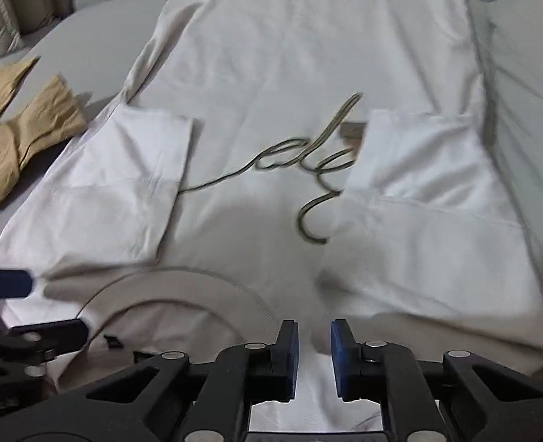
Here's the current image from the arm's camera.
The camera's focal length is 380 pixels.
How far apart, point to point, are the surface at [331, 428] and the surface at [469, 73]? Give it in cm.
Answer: 33.9cm.
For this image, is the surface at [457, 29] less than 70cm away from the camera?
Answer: Yep.
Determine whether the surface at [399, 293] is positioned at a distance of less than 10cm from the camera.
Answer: Nope.
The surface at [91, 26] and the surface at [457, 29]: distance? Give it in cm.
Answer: 58.9cm.
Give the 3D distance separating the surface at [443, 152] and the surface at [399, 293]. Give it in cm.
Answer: 11.6cm.
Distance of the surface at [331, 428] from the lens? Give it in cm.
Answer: 16.3cm.
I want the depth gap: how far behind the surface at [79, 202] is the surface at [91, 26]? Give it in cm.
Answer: 29.8cm.
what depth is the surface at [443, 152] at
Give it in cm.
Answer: 24.6cm.
